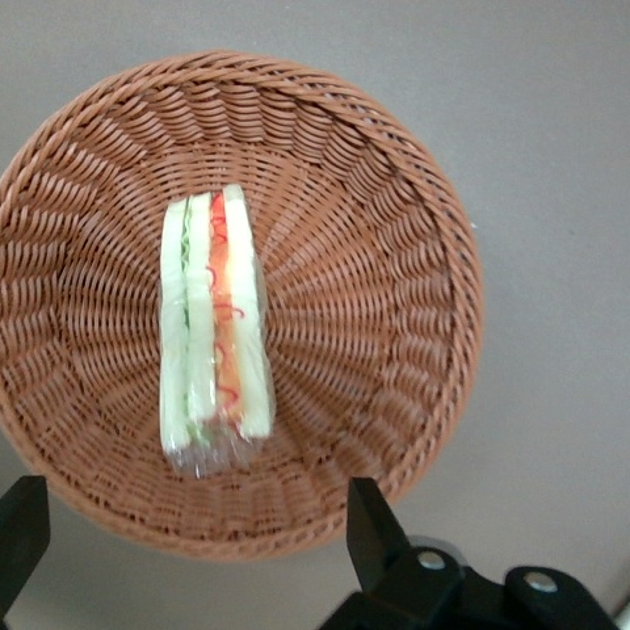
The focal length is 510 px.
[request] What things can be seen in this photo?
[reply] A wrapped sandwich, a round woven basket, a grey surface and black gripper parts can be seen.
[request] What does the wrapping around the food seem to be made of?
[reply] It seems to be made of clear, thin plastic.
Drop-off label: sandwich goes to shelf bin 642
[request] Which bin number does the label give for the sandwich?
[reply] The label gives bin 642.
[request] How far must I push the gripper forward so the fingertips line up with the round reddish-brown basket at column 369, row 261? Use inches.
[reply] About 6.5 inches along the axis.
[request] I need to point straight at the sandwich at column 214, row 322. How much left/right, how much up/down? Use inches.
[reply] About 0.0 inches right and 1.5 inches up.
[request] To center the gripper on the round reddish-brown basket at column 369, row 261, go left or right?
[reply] Right for the round reddish-brown basket at column 369, row 261.
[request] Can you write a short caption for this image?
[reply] A wrapped sandwich lies in a round woven basket as a black gripper hovers nearby.
